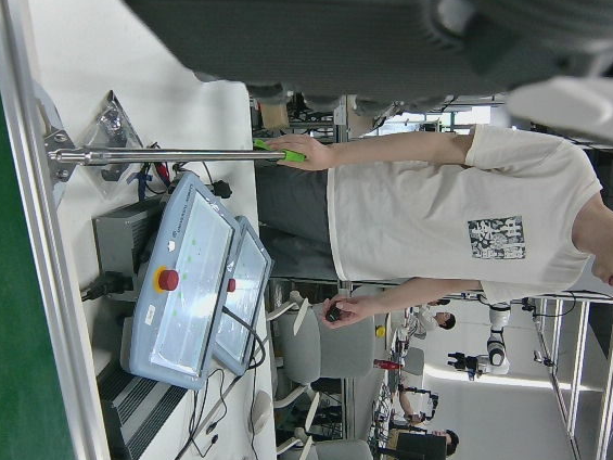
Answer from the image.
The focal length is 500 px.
Between point (105, 388) and the person at (409, 209), the distance is 71 cm.
The depth of the person at (409, 209) is 113 cm.
Between point (191, 375) and point (322, 42), the one more in the foreground is point (322, 42).
Point (202, 354) is at a depth of 83 cm.
The camera is separated from point (234, 42) by 9 cm.
